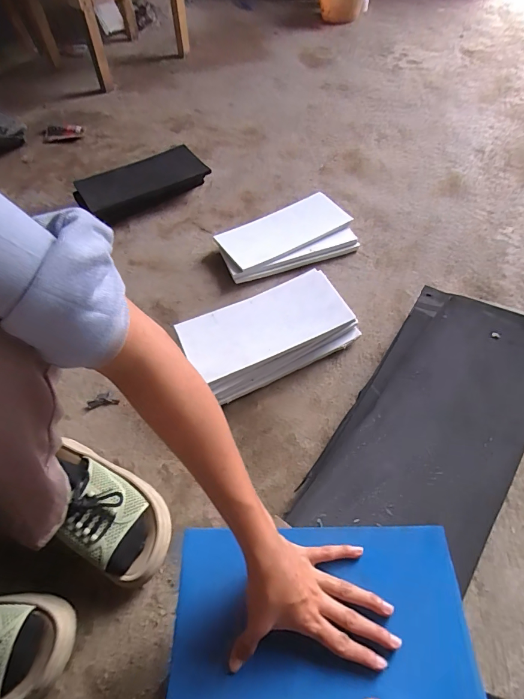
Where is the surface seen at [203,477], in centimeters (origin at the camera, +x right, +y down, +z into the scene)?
(-4.7, 10.3, 30.0)

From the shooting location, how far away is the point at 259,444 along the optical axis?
569mm

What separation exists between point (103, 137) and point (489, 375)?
1.148m

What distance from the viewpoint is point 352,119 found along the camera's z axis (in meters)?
1.046

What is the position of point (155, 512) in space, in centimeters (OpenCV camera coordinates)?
(-13.9, 21.1, 48.7)

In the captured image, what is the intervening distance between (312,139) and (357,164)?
0.565 feet

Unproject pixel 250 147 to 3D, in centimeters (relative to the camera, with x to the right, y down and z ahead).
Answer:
(-3.3, -56.5, 99.9)

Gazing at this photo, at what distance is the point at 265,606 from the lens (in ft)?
1.050

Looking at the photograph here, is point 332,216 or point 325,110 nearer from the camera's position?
point 332,216

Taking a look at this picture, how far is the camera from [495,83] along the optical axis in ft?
4.102

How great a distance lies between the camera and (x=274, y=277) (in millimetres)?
742

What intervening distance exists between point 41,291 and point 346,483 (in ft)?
1.330

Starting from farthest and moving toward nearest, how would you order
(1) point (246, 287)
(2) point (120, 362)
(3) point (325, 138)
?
(3) point (325, 138)
(1) point (246, 287)
(2) point (120, 362)

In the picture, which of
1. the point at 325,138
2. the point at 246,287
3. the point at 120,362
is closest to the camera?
the point at 120,362

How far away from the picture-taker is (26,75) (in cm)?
113.4

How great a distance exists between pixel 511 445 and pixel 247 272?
20.15 inches

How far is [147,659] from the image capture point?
433 mm

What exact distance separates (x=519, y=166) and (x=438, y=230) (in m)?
0.373

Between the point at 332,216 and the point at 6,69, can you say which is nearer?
the point at 332,216

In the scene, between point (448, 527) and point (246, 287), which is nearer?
point (448, 527)

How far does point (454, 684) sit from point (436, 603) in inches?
2.31

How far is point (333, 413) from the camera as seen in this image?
0.591 meters

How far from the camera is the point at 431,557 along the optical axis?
0.394 metres
